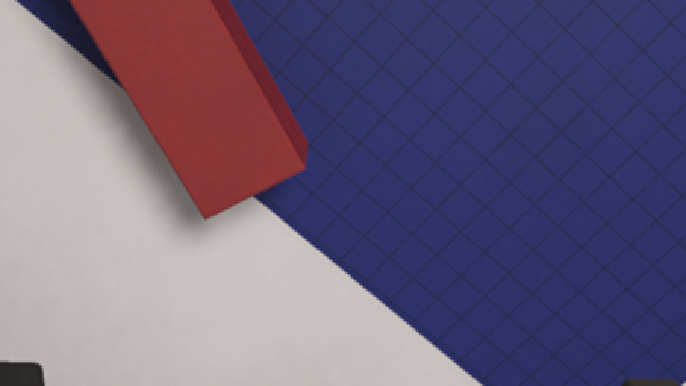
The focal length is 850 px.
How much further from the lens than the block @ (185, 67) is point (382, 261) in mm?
60mm
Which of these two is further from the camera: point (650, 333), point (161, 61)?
point (650, 333)
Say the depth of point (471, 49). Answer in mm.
296mm
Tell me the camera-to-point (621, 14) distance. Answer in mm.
293mm
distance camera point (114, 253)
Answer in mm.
318mm
